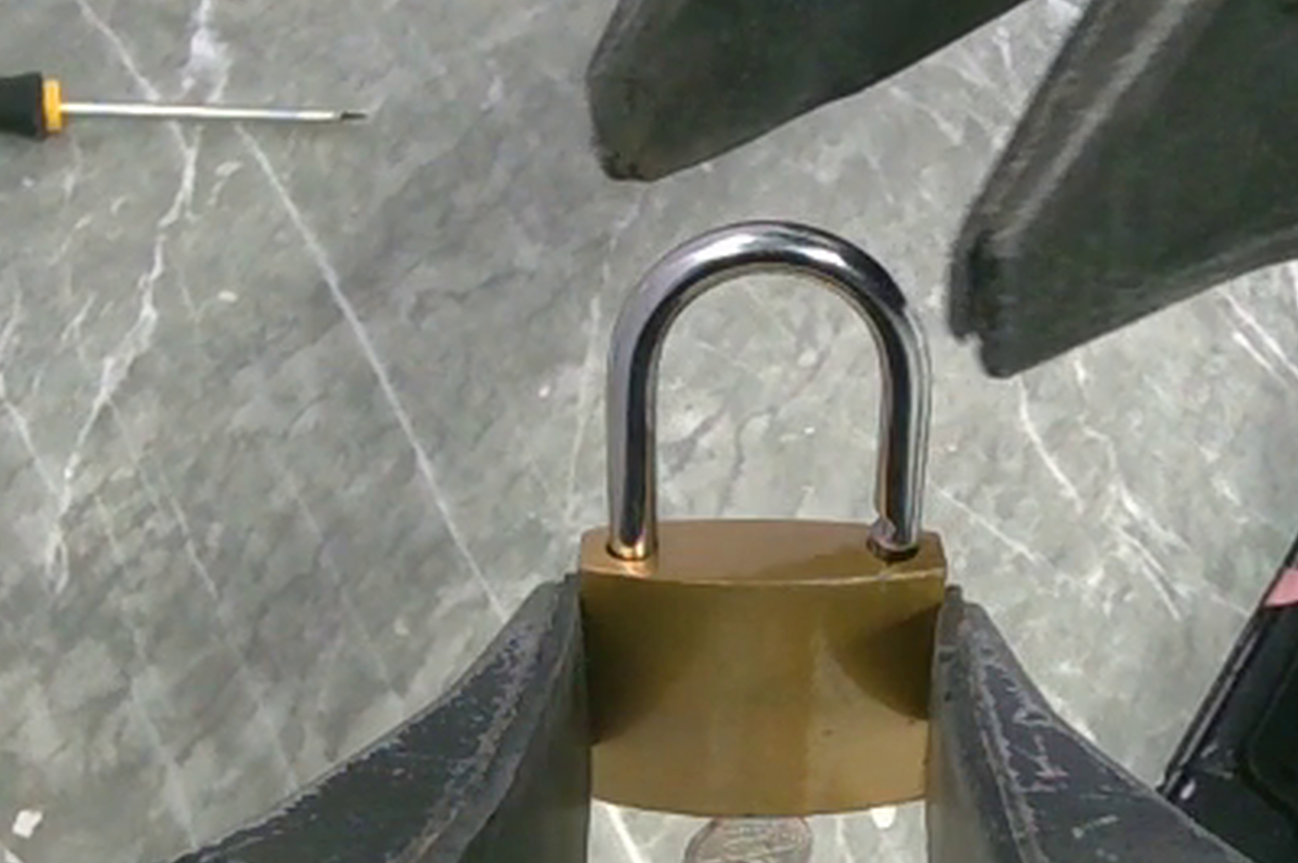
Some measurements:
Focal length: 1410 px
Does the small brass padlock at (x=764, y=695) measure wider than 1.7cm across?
Yep.
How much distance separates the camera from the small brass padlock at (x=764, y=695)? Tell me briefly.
Along the camera's viewing axis, the small brass padlock at (x=764, y=695) is 13.9cm out.
